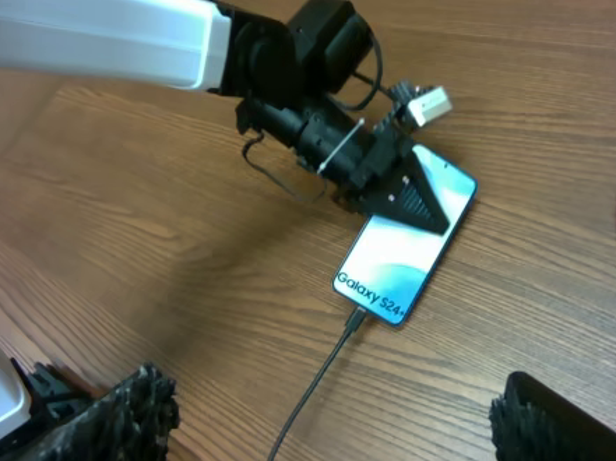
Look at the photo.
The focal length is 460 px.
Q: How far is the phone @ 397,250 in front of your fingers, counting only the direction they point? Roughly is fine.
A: About 0.30 metres, forward only.
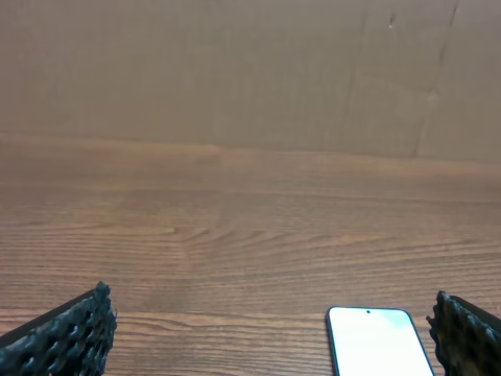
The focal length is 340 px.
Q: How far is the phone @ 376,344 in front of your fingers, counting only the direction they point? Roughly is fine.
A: About 0.12 metres, forward only.
